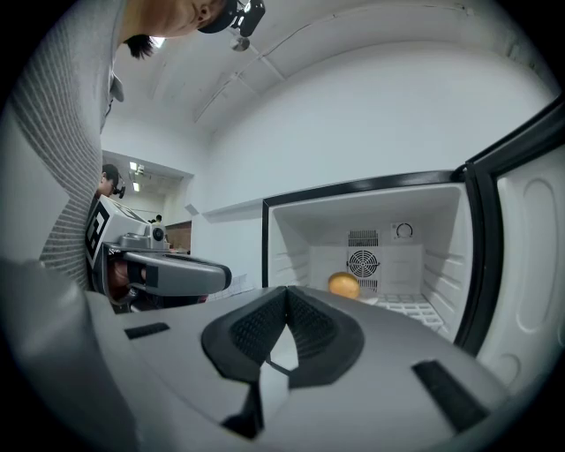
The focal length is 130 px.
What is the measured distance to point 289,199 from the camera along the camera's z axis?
0.291m

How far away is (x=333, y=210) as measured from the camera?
0.295 m

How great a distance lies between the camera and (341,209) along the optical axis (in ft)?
0.929

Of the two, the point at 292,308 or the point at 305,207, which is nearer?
the point at 292,308

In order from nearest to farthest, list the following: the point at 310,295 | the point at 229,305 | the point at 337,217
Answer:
the point at 229,305
the point at 310,295
the point at 337,217

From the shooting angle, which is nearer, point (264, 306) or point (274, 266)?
point (264, 306)

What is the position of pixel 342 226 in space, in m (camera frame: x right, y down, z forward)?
(0.184, 0.017, 0.411)

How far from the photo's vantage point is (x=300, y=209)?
0.299m

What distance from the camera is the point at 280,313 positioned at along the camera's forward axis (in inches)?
3.74

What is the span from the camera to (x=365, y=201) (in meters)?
0.227

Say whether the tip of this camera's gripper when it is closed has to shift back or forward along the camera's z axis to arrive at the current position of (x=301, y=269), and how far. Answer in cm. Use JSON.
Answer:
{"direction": "forward", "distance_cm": 27.5}

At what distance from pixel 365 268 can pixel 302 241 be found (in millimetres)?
208

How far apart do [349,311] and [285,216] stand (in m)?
0.273

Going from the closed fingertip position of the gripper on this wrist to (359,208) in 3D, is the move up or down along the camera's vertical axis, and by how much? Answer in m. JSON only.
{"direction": "up", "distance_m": 0.080}

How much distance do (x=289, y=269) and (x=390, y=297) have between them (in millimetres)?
296

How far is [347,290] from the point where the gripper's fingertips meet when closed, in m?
0.250

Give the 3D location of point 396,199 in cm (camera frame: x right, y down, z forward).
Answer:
(19.5, -3.9, 19.4)

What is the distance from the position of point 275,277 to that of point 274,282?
0.034 ft

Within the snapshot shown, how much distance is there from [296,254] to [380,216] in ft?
0.824

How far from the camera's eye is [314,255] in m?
0.444

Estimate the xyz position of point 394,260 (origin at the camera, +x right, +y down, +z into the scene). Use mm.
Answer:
(307, 113, 310)

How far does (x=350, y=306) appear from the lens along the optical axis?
2.80 inches

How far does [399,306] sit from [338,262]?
214mm

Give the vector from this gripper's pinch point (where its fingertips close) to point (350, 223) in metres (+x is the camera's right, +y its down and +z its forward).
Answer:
(0.212, -0.045, 0.290)

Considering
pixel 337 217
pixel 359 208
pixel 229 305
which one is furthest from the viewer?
pixel 337 217

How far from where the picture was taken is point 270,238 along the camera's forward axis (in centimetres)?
30.1

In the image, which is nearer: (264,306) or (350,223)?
(264,306)
